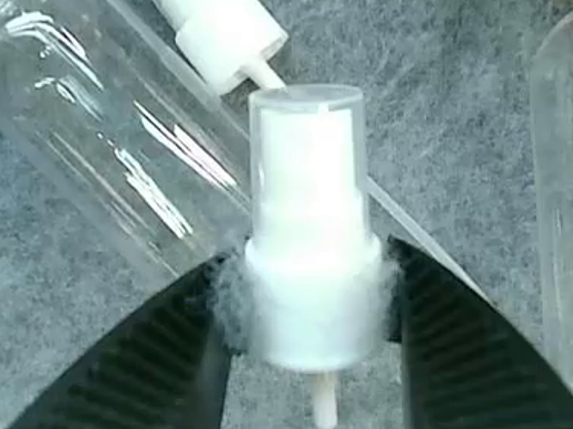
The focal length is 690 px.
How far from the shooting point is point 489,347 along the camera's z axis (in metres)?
0.100

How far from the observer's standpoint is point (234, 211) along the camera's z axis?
0.606ft

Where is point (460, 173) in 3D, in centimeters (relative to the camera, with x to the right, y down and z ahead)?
(4.5, -1.1, 17.7)

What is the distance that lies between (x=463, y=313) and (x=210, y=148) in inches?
3.67

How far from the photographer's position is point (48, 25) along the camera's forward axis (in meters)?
0.179

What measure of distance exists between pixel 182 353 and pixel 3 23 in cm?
11.9

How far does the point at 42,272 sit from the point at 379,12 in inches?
4.53

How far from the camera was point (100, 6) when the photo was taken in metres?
0.177

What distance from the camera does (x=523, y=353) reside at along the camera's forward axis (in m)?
0.098

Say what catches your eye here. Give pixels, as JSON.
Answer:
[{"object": "clear bottle", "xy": [95, 115]}]

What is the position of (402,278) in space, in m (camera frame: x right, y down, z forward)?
(0.020, 0.011, 0.121)

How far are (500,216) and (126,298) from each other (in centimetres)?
10.3

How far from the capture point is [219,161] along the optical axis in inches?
7.18

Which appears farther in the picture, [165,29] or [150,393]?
[165,29]

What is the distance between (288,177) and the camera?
0.115 meters

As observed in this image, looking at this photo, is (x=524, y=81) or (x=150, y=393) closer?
(x=150, y=393)

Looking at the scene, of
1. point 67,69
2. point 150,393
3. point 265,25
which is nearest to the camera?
point 150,393

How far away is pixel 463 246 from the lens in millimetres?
181
